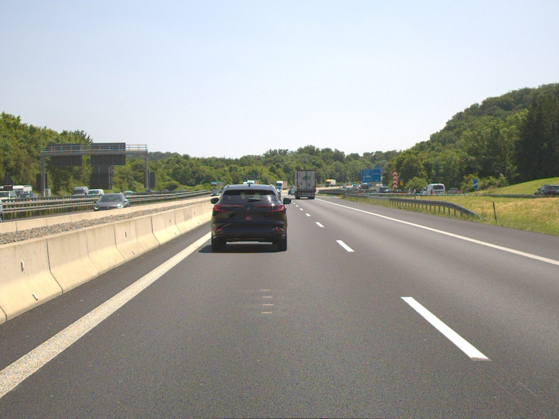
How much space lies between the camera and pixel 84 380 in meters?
9.41

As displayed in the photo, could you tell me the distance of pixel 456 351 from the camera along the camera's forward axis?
1115 centimetres

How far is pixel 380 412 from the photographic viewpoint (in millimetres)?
8160

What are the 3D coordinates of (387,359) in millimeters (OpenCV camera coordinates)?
(958, 1326, 10637)

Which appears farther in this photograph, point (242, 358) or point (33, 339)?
point (33, 339)

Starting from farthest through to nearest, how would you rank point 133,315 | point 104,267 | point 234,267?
point 234,267
point 104,267
point 133,315

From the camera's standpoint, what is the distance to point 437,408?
8.25 meters

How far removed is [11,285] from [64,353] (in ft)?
10.9

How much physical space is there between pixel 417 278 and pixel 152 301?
5.59 metres

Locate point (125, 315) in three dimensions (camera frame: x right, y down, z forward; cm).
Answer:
(-181, 124, 1410)

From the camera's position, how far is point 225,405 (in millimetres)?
8291

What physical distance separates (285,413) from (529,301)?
865cm

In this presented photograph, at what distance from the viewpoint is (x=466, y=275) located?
67.3ft

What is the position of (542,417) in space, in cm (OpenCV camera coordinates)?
(175, 137, 796)

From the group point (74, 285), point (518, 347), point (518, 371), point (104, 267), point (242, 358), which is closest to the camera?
point (518, 371)

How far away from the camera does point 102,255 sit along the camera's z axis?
20603 mm

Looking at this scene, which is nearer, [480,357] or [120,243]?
[480,357]

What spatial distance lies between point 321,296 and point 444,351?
5.70 meters

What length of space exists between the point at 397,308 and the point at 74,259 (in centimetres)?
556

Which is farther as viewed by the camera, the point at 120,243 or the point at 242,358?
the point at 120,243

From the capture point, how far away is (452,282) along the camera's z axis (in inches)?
742

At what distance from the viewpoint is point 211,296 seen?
16.5m

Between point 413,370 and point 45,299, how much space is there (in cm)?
640
